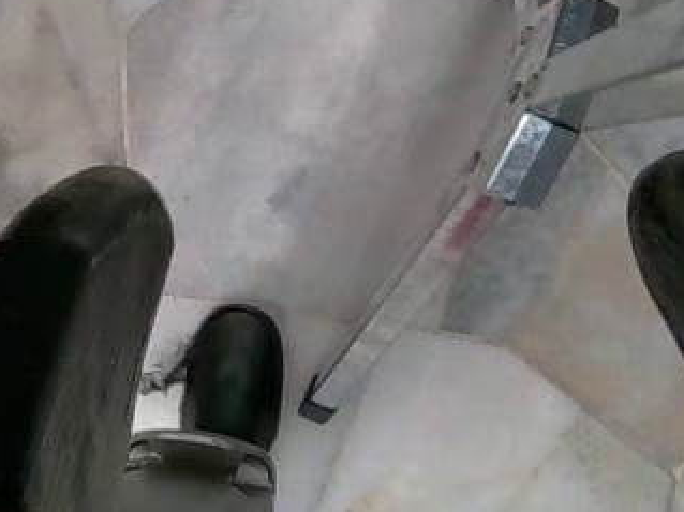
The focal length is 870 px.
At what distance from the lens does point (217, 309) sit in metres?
0.639

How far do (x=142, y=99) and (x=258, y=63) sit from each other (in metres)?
0.089

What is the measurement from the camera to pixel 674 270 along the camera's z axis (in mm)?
98

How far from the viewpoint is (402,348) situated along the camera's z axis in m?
0.653

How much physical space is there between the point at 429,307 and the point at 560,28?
339 mm

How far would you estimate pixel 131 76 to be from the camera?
2.025 feet

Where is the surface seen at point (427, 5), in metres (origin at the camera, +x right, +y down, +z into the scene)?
(0.062, -0.180, 0.618)

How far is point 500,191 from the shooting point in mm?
339

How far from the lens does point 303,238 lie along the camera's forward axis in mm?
637

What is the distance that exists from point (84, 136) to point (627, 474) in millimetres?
464

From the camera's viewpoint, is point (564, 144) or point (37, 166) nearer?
point (564, 144)

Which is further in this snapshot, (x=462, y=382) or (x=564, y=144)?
(x=462, y=382)

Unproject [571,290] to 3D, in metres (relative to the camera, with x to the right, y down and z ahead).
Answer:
(0.164, 0.023, 0.650)

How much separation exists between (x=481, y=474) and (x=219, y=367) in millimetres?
207

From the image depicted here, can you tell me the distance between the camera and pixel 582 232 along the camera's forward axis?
64.5cm

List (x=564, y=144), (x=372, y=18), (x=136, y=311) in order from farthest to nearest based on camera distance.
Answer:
1. (x=372, y=18)
2. (x=564, y=144)
3. (x=136, y=311)

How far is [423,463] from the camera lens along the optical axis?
664 millimetres

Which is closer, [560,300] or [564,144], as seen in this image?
[564,144]

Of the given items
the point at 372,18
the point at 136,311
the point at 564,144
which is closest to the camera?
the point at 136,311

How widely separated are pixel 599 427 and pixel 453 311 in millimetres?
134

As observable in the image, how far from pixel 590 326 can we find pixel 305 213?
0.723ft

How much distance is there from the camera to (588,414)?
0.664 m

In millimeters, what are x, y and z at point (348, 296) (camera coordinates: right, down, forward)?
(4, 29, 644)
